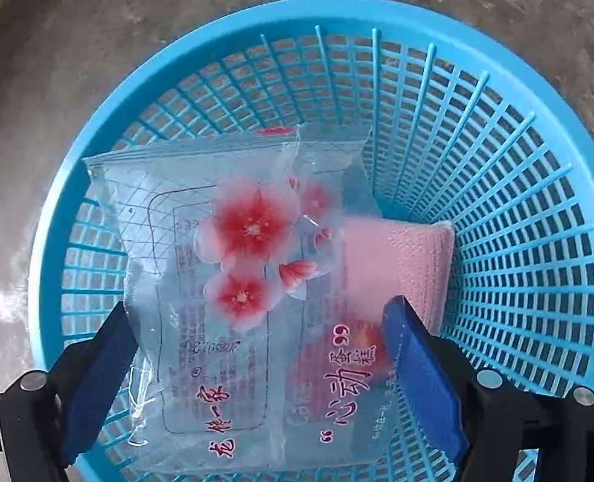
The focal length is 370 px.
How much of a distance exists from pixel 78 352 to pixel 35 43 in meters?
0.727

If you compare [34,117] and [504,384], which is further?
[34,117]

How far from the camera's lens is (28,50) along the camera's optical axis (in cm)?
50.7

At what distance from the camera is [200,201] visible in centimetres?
11.4

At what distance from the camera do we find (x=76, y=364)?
3.13 inches

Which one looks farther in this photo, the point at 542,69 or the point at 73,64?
the point at 73,64

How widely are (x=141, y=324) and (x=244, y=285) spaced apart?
0.036 m

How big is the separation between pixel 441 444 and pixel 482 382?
0.058 feet

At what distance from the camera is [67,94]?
46.1 cm

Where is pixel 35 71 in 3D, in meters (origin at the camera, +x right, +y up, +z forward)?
(-0.462, 0.298, 0.491)

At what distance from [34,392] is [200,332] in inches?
2.19

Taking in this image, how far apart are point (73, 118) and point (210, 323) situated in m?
0.495

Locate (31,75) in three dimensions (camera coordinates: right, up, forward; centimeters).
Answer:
(-47.6, 29.3, 49.4)

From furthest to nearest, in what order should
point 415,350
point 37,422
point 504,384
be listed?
point 415,350
point 504,384
point 37,422

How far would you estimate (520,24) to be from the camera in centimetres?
32.2

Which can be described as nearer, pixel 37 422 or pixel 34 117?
pixel 37 422

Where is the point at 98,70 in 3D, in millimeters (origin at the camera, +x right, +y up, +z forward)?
(-290, 249, 449)

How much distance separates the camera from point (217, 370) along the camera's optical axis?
111 millimetres

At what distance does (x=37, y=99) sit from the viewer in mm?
480

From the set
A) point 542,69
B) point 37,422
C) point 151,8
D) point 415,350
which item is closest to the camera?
point 37,422

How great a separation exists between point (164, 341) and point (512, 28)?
45.5 centimetres

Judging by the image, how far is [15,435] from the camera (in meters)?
0.051

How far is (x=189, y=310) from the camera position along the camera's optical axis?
0.112 m
